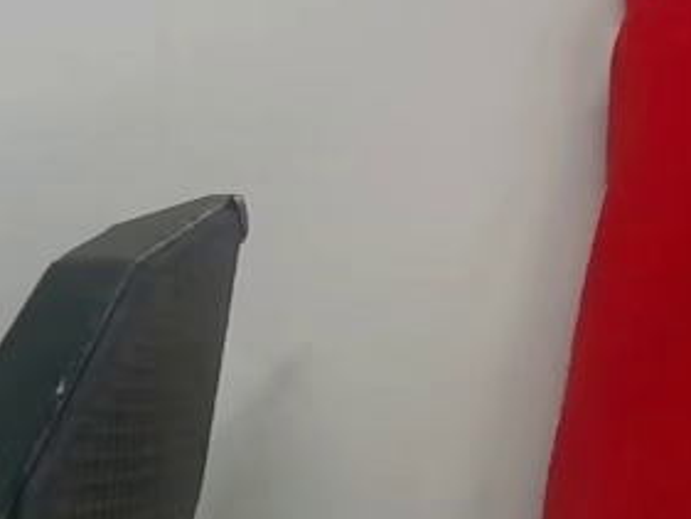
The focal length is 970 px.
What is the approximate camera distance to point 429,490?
115 millimetres

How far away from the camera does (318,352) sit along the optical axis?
126mm

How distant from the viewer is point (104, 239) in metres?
0.082

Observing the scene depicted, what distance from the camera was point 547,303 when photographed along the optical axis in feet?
0.408

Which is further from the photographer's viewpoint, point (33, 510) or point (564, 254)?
point (564, 254)

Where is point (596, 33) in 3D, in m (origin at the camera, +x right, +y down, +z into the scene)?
(0.041, -0.037, 0.151)

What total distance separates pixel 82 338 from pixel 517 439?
6.3 cm

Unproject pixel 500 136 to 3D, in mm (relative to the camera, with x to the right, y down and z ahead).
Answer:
(23, -18, 140)

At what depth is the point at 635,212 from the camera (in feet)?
0.372

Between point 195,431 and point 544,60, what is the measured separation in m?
0.089

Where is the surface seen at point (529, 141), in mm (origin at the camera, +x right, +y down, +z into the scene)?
(27, -17, 139)

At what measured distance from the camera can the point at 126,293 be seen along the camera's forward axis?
0.073 metres

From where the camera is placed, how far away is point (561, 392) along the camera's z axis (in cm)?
11.7

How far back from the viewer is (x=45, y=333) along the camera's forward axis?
0.229ft

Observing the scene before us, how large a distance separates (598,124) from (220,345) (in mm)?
74

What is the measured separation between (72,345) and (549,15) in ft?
0.361

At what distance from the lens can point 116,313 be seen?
0.234 feet

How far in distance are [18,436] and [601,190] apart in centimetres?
9.2

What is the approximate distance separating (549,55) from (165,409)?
95 mm
